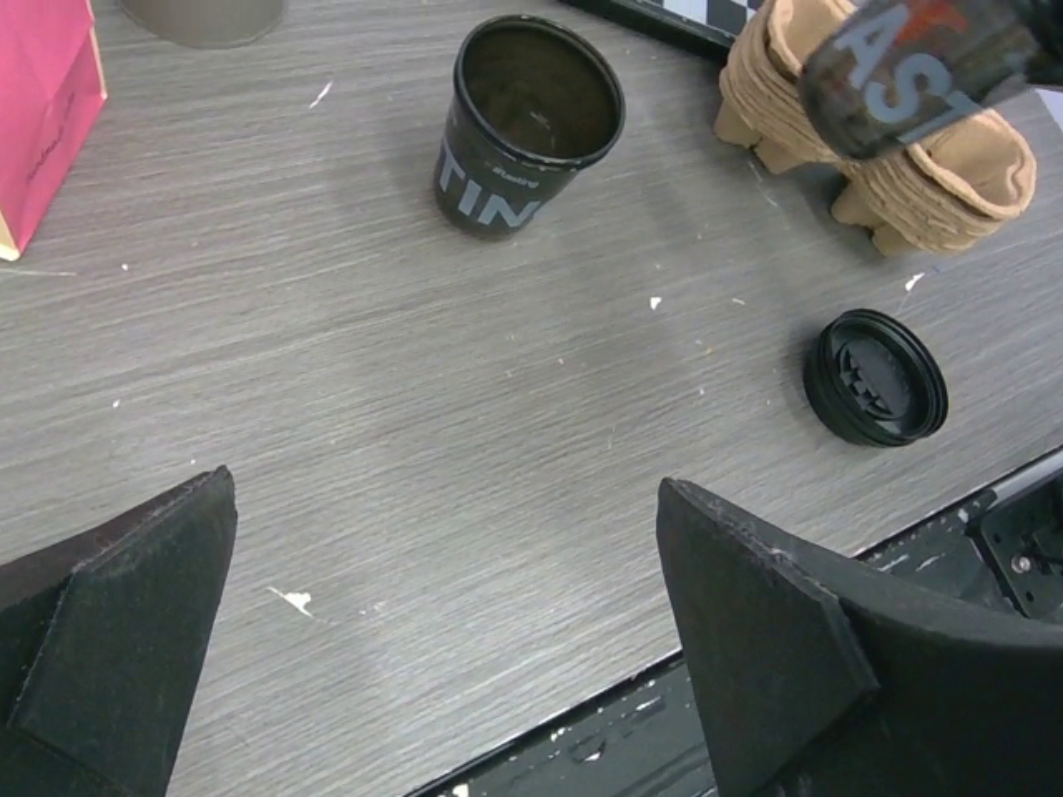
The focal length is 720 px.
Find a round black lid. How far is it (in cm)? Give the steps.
Position in the image: (874, 377)
Edges: (839, 315), (904, 446)
Apparent span = √((904 - 839)² + (446 - 315)²) = 146 px
Actual span ≈ 9.2 cm
Distance = focal length · actual span / apparent span = 720 · 9.2 / 146 = 45.4 cm
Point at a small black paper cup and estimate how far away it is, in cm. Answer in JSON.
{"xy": [530, 125], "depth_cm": 40.9}
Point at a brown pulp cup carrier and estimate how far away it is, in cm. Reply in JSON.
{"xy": [916, 185], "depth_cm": 45.3}
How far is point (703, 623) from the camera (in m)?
0.122
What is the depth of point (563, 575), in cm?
38.1
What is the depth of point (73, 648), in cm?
8.6
